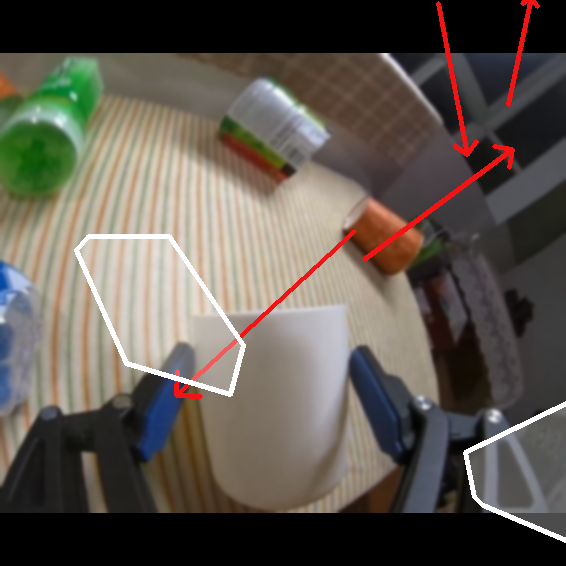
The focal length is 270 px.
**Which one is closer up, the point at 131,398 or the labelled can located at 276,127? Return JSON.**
{"estimate": "point at 131,398"}

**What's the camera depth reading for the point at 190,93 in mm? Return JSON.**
{"estimate_mm": 238}

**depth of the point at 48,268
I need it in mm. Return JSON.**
{"estimate_mm": 114}

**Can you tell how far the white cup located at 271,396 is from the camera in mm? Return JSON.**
{"estimate_mm": 90}

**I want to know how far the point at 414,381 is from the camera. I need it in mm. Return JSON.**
{"estimate_mm": 291}

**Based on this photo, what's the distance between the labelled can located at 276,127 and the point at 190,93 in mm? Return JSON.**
{"estimate_mm": 121}

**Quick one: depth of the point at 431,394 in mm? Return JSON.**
{"estimate_mm": 304}

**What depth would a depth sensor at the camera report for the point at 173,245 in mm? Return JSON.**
{"estimate_mm": 176}

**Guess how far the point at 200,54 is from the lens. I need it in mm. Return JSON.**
{"estimate_mm": 196}

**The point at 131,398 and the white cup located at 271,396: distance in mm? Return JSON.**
{"estimate_mm": 48}

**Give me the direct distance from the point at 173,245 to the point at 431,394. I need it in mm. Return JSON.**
{"estimate_mm": 354}

